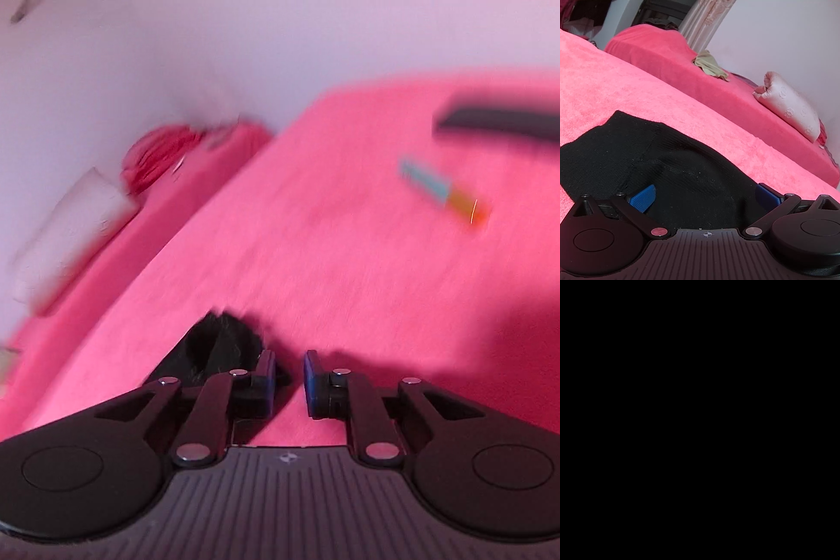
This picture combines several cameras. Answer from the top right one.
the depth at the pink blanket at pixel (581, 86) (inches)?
7.9 inches
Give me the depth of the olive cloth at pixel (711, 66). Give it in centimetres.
85.8 centimetres
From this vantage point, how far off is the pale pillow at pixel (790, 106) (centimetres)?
80.0 centimetres
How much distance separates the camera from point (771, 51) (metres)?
1.100 metres
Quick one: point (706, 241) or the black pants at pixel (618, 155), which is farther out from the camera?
the black pants at pixel (618, 155)
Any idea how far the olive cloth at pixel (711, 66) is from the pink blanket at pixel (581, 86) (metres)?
0.782 metres
